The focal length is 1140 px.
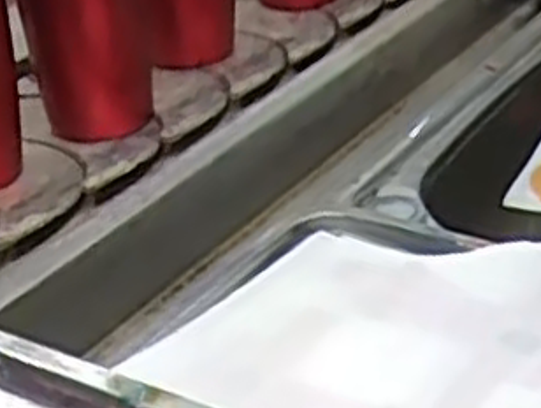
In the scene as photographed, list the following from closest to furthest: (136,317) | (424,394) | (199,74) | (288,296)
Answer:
(424,394) → (288,296) → (136,317) → (199,74)

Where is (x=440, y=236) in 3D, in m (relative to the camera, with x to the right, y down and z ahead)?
(0.100, 0.019, 0.668)

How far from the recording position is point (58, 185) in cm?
73.6

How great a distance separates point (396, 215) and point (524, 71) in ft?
0.830

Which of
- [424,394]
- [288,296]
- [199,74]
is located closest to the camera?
[424,394]

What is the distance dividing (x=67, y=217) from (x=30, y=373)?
196mm

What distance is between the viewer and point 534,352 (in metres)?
0.582

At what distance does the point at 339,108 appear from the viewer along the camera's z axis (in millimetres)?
869

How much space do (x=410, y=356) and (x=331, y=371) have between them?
0.044m

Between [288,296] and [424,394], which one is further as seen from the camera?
[288,296]

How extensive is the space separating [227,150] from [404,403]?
24.8 centimetres

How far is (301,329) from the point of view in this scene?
605mm

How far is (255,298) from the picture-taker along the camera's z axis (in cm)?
62.5

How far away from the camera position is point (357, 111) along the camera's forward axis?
2.948 ft

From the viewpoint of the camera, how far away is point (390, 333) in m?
0.612

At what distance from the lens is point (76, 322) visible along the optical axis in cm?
67.6

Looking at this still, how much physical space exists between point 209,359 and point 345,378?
0.069 metres

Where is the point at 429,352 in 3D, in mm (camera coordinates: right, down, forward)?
(83, 77, 594)

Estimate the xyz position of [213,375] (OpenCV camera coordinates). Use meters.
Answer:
(-0.028, 0.084, 0.564)

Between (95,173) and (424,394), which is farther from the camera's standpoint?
(95,173)

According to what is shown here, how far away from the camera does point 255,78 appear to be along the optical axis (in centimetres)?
85.1

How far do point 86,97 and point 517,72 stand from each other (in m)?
0.344
